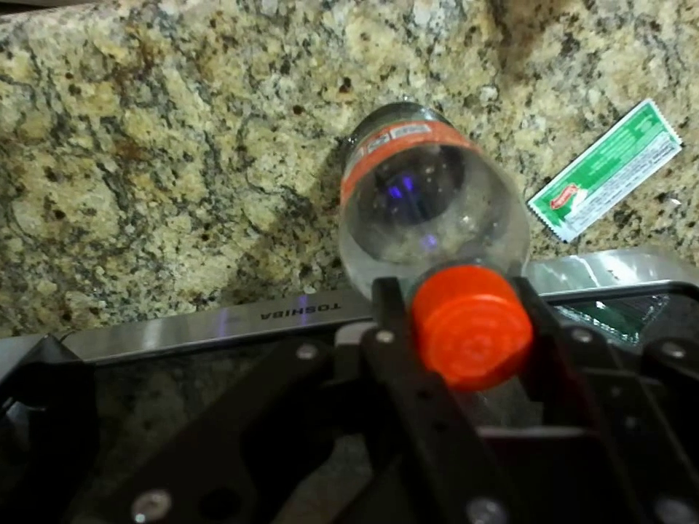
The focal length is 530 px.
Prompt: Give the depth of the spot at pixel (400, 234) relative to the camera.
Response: 7.6 inches

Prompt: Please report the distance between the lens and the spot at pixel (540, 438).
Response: 3.8 inches

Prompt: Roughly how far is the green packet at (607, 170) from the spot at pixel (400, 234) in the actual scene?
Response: 8.6 inches

